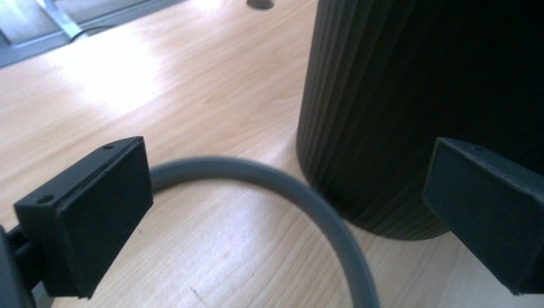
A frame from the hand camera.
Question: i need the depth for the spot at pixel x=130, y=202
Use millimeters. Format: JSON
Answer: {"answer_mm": 78}

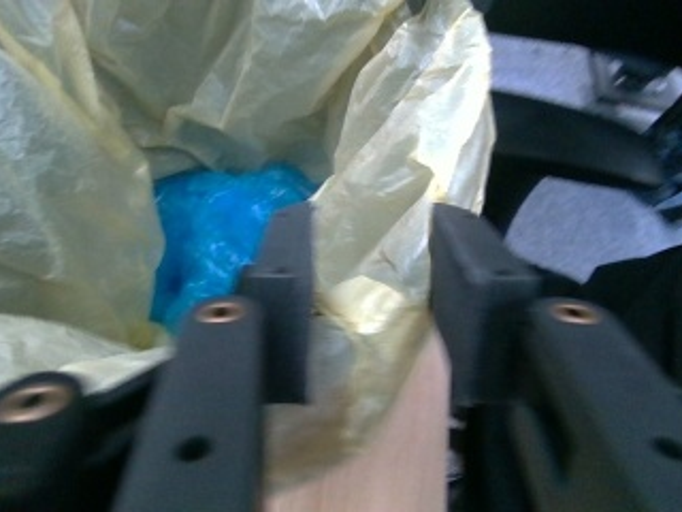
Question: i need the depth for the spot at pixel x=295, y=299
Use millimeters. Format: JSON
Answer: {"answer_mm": 81}

